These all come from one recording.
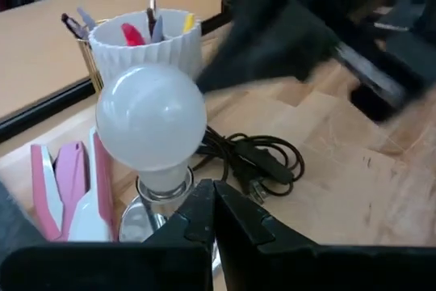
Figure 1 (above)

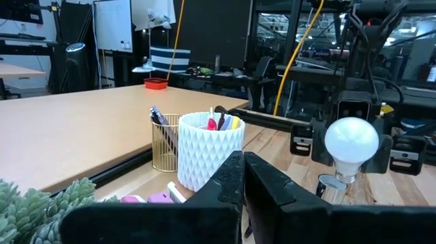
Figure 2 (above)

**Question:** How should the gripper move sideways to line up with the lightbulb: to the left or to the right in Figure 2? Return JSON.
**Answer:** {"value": "right"}

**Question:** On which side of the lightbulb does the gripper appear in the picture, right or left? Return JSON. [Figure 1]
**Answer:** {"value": "right"}

